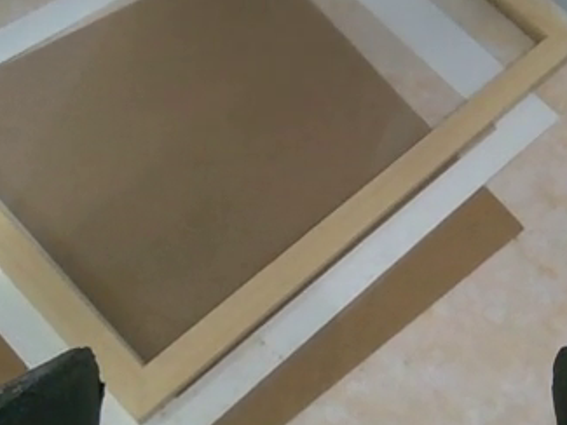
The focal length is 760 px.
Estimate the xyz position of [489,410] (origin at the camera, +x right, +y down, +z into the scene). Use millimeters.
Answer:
(130, 125, 461)

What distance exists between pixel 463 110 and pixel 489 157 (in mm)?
40

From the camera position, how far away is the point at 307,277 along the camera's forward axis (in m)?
0.476

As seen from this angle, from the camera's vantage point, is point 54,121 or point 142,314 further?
point 54,121

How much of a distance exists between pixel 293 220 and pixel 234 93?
0.348 feet

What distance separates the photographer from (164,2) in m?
0.573

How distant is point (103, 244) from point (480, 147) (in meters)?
0.274

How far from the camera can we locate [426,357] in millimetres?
471

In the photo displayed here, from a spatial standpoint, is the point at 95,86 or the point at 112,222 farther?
the point at 95,86

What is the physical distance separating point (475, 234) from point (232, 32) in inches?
9.07

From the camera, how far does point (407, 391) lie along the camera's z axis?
460 millimetres

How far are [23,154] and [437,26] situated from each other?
321 millimetres

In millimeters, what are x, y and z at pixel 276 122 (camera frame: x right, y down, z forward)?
(-3, -62, 536)

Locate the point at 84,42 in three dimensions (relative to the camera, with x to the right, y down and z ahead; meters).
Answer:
(-0.137, -0.118, 0.548)

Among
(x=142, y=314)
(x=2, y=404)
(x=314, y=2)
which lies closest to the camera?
(x=2, y=404)

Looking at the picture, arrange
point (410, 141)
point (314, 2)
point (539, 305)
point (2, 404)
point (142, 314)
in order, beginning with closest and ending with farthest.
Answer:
1. point (2, 404)
2. point (142, 314)
3. point (539, 305)
4. point (410, 141)
5. point (314, 2)

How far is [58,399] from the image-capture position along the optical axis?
0.126 m

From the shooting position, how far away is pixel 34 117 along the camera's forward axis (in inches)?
20.28

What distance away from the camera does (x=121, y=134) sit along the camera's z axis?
516 millimetres

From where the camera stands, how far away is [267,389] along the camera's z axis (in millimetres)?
451

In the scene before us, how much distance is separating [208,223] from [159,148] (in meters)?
0.064

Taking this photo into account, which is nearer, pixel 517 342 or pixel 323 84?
pixel 517 342

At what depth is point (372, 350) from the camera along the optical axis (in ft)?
1.538
